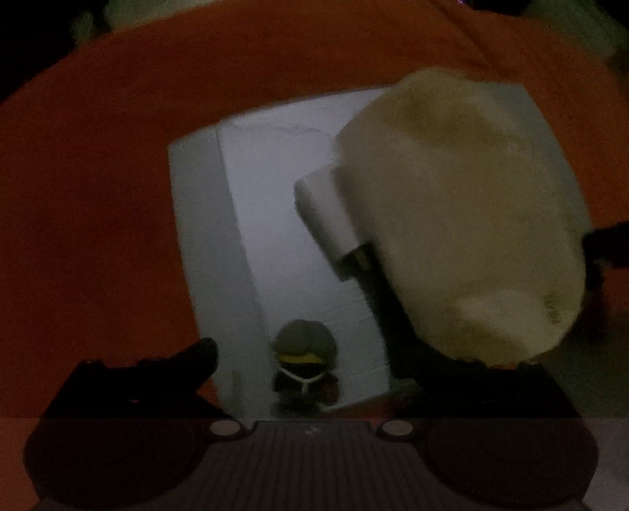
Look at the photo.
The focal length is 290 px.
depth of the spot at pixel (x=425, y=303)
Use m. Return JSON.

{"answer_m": 0.121}

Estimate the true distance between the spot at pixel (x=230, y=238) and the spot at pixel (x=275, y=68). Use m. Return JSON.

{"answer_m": 0.178}

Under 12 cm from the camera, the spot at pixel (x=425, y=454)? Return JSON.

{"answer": true}

